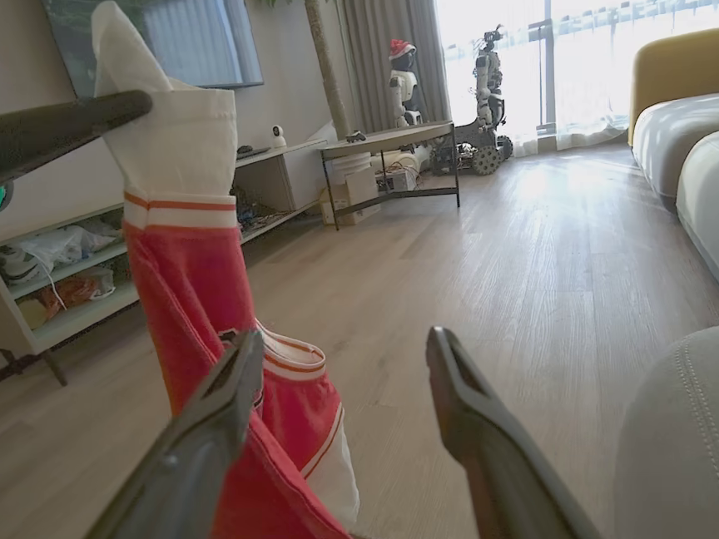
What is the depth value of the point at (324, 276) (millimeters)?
~1737 mm
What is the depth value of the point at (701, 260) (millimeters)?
~1247 mm
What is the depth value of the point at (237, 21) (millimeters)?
~2362 mm
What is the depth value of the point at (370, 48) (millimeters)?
~3451 mm
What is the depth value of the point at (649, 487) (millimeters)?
~366 mm
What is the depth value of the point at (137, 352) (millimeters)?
~1391 mm
